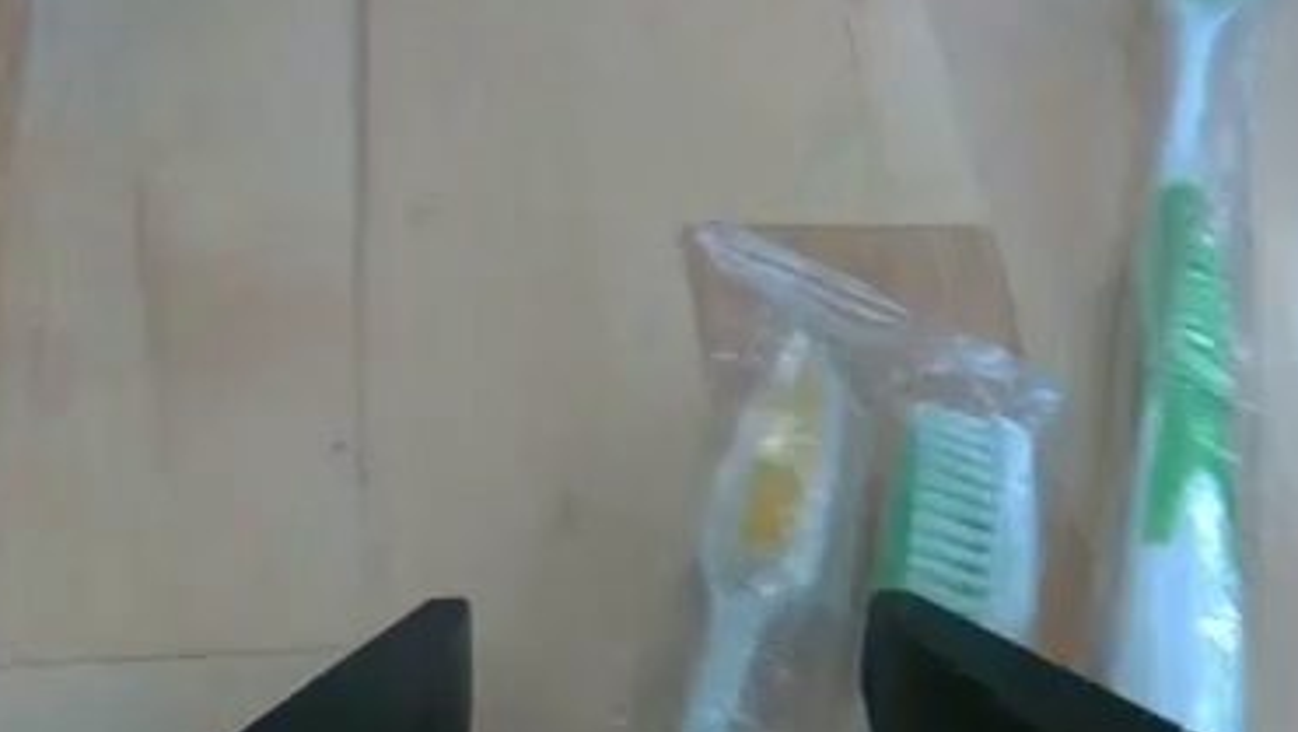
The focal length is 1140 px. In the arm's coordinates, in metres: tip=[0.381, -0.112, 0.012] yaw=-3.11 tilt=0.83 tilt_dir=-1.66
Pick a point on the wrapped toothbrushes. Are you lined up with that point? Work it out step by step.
Wrapped toothbrushes: pixel (753, 642)
Spot straight below the gripper: (644, 697)
Gap right in the image: about 0.013 m
Gap up in the image: about 0.007 m
Image right, in the arm's axes = (cos(yaw), sin(yaw)) = (cos(-3.11), sin(-3.11)) = (-1.000, -0.032)
Image up, in the arm's axes = (-sin(yaw), cos(yaw)) = (0.032, -1.000)
Move = gap right * image right + gap up * image up = 0.013 * (-1.000, -0.032) + 0.007 * (0.032, -1.000) = (-0.013, -0.007) m
Goal = tip + move = (0.381, -0.112) + (-0.013, -0.007) = (0.368, -0.119) m
Length of the move = sqrt((-0.013)^2 + (-0.007)^2) = 0.015 m
Lined up (within 0.02 m)? 0.015 < 0.02, so yes
